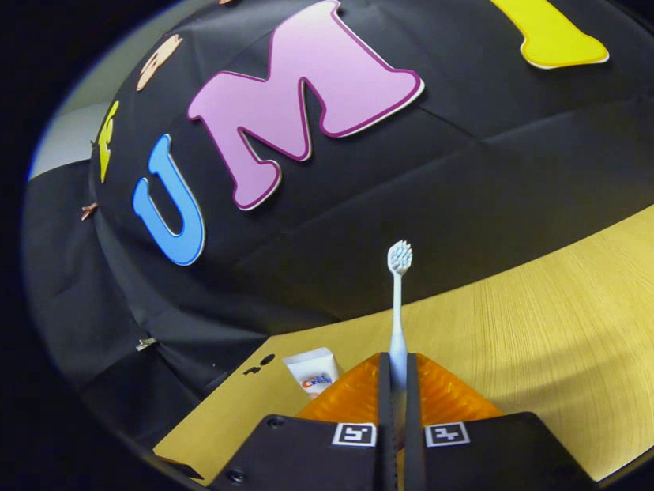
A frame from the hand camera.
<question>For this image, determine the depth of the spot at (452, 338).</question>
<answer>28.1 cm.</answer>
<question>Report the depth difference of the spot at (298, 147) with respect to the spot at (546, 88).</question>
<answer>18.1 cm.</answer>
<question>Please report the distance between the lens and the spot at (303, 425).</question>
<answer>6.7 cm.</answer>
